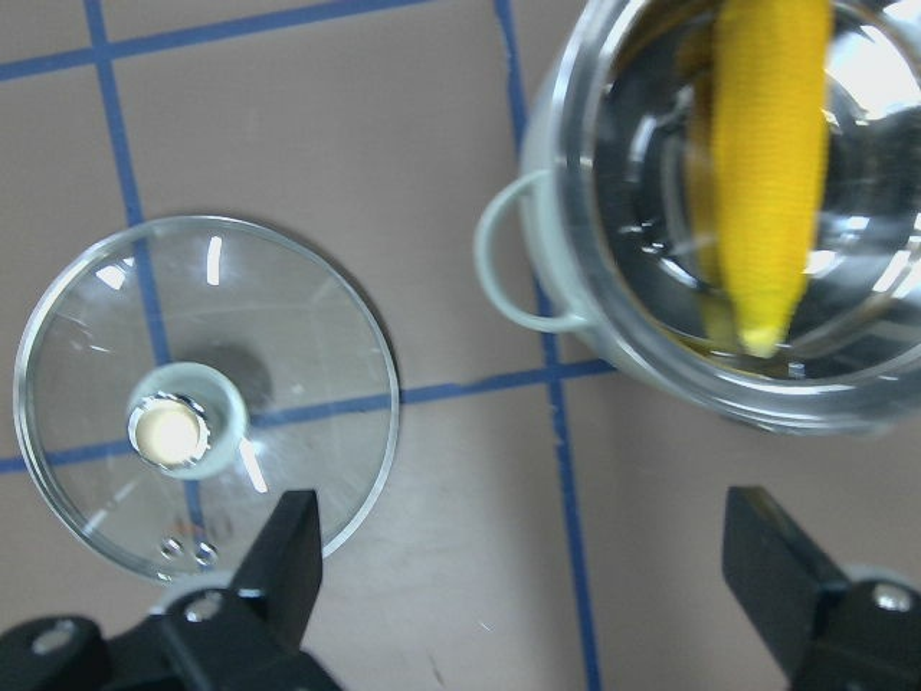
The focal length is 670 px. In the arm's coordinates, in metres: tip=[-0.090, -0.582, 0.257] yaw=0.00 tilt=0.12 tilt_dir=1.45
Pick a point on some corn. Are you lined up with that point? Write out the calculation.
Corn: at (769, 137)
Going straight down, the gripper lands at: (495, 371)
Error right in the picture ≈ 0.125 m
Error up in the picture ≈ 0.118 m
Picture right, in the arm's axes = (cos(yaw), sin(yaw)) = (cos(0.00), sin(0.00)) = (1.000, 0.000)
Picture up, in the arm's axes = (-sin(yaw), cos(yaw)) = (0.000, 1.000)
Move = error right * picture right + error up * picture up = 0.125 * (1.000, 0.000) + 0.118 * (0.000, 1.000) = (0.125, 0.118) m
Goal = tip + move = (-0.090, -0.582) + (0.125, 0.118) = (0.035, -0.464) m
Length of the move = sqrt(0.125^2 + 0.118^2) = 0.172 m
Lined up (within 0.02 m)? 0.172 >= 0.02, so no
